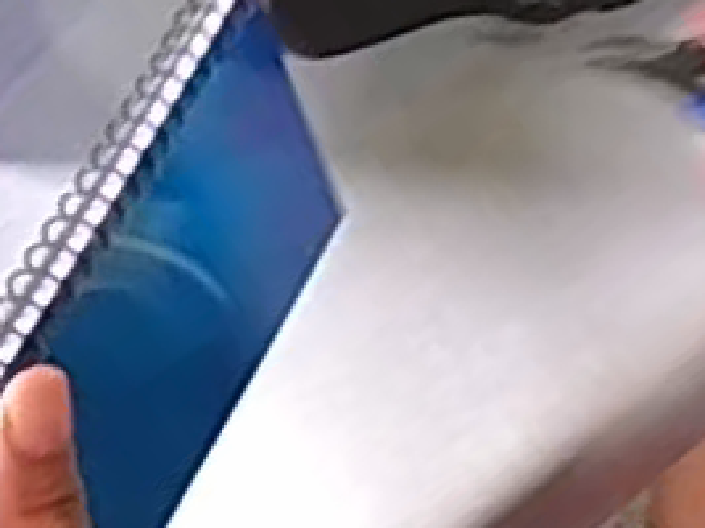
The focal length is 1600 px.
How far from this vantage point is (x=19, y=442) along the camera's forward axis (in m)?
0.277

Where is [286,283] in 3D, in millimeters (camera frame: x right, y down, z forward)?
(-15, 4, 368)

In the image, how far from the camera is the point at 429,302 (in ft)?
1.458

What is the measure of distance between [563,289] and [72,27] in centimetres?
16.9

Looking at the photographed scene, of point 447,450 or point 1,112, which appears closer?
point 447,450

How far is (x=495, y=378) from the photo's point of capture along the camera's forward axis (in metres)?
0.431

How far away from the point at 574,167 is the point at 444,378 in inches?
2.75

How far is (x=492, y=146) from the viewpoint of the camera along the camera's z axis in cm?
45.5

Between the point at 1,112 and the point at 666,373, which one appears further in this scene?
the point at 1,112

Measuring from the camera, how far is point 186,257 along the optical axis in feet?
1.073

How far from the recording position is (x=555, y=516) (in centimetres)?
41.9

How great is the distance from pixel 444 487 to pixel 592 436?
4.1cm

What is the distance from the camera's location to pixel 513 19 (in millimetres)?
472

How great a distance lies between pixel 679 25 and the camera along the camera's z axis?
1.446 feet

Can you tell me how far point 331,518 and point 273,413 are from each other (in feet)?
0.109

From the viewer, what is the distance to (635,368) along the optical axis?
1.377 ft

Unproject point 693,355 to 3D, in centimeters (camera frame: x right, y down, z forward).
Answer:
(8.9, 2.4, 41.4)

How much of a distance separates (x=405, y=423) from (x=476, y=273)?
4.7 cm

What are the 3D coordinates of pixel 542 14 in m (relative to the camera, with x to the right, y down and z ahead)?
(0.057, -0.075, 0.473)

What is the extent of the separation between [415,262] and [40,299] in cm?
17.7
